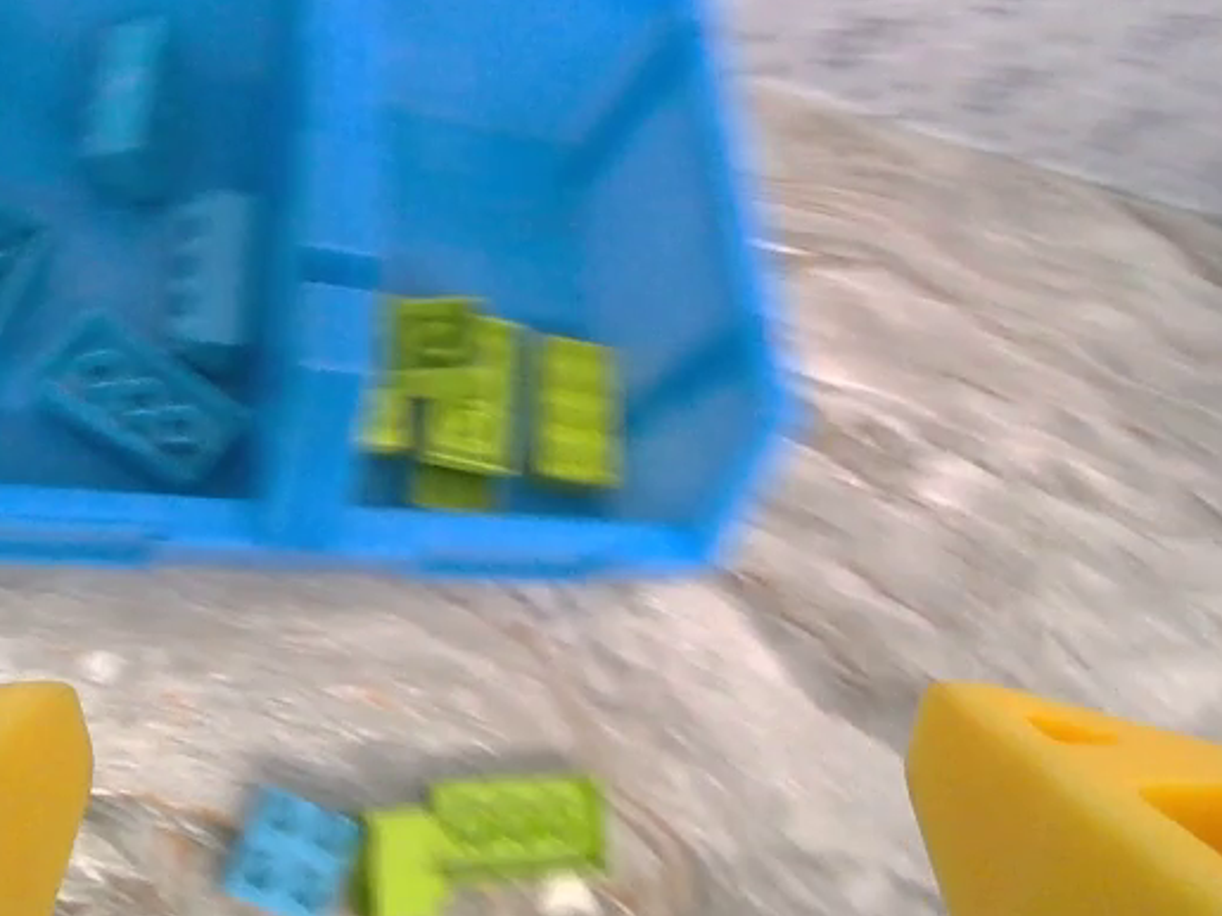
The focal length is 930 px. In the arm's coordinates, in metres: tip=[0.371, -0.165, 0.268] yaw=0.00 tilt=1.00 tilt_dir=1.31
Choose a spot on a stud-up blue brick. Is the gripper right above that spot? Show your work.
Stud-up blue brick: pixel (290, 864)
Spot straight below the gripper: (210, 842)
Offset right in the image: about 0.023 m
Offset up in the image: about -0.006 m
Image right, in the arm's axes = (cos(yaw), sin(yaw)) = (cos(0.00), sin(0.00)) = (1.000, 0.000)
Image up, in the arm's axes = (-sin(yaw), cos(yaw)) = (0.000, 1.000)
Move = offset right * image right + offset up * image up = 0.023 * (1.000, 0.000) + (-0.006) * (0.000, 1.000) = (0.023, -0.006) m
New position = tip + move = (0.371, -0.165) + (0.023, -0.006) = (0.394, -0.171) m
Length of the move = sqrt(0.023^2 + (-0.006)^2) = 0.024 m
Lined up (within 0.02 m)? 0.024 >= 0.02, so no
